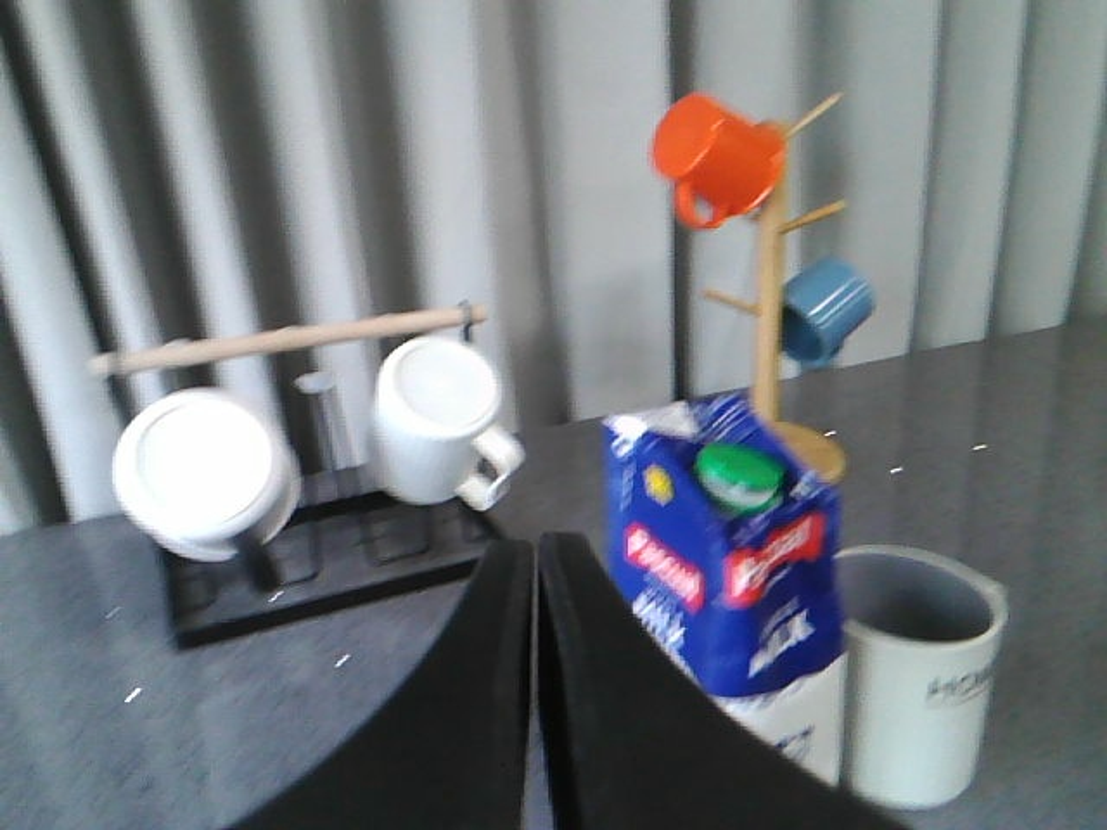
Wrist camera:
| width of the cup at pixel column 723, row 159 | 8.9 centimetres |
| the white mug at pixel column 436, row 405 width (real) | 7.8 centimetres |
